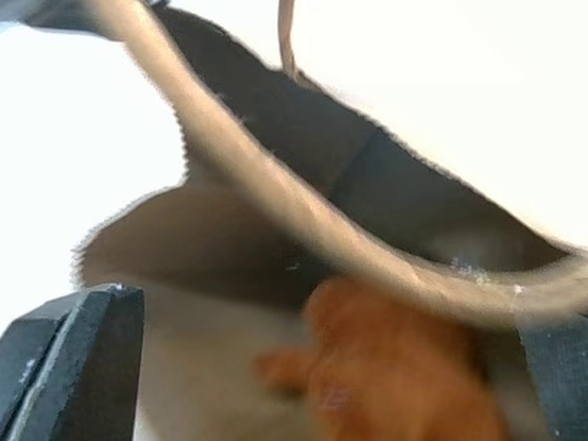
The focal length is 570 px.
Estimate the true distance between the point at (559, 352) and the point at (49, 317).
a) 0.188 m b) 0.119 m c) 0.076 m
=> c) 0.076 m
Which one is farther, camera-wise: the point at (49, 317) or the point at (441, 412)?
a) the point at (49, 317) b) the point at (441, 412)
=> b) the point at (441, 412)
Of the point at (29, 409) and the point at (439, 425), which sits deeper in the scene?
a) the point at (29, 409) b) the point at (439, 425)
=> b) the point at (439, 425)
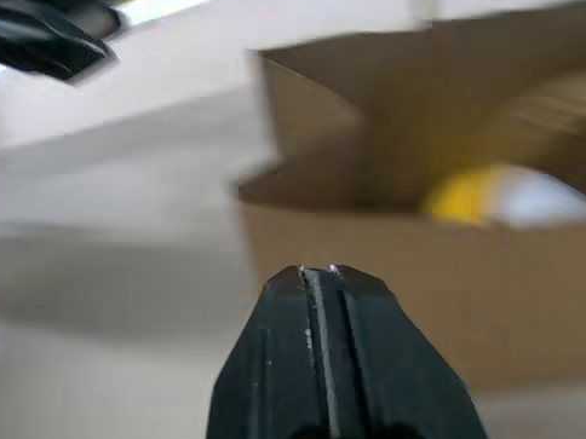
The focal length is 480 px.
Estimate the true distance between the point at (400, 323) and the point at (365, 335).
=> 0.006 m.
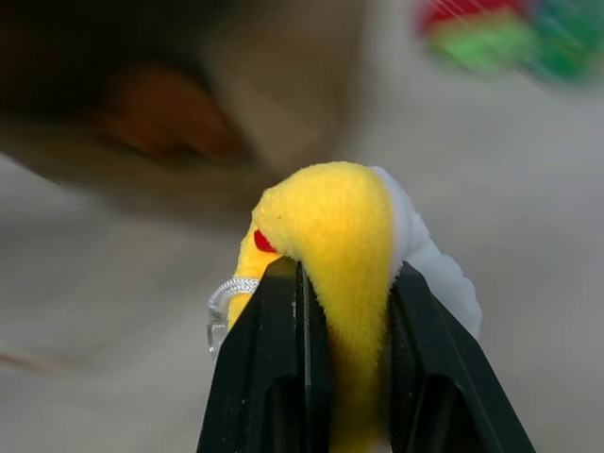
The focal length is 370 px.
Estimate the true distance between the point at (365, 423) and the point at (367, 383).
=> 0.008 m.
